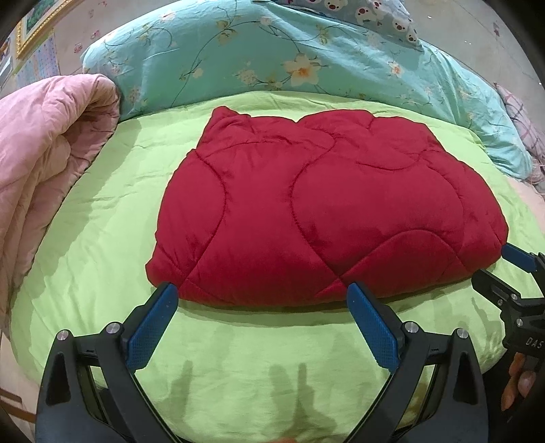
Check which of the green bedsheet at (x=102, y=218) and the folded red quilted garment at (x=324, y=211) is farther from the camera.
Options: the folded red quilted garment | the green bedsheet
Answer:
the green bedsheet
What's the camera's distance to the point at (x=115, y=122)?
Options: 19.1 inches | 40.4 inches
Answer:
19.1 inches
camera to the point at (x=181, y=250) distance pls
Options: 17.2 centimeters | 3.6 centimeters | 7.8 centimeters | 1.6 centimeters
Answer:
17.2 centimeters
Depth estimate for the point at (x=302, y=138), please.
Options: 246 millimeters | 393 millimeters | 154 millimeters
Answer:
246 millimeters
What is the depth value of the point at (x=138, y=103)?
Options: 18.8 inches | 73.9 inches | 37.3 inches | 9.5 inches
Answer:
18.8 inches
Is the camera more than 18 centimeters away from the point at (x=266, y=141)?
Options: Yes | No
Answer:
Yes
